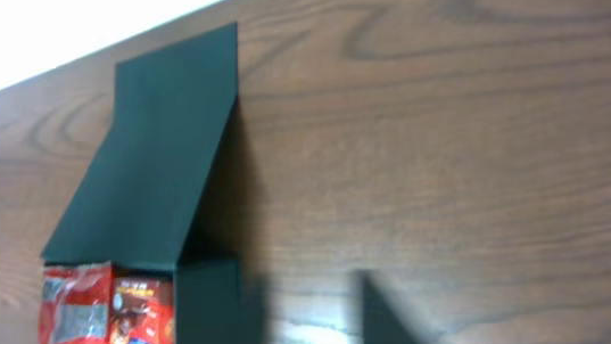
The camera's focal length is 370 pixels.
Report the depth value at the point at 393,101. approx. 29.9 cm
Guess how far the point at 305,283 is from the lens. approx. 32.8 cm
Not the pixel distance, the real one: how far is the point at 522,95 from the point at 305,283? approx. 22.7 cm
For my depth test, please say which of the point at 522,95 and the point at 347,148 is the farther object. the point at 347,148
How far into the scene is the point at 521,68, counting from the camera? approx. 25.6 cm
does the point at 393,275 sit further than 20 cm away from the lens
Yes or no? yes
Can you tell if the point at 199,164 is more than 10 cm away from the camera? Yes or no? yes
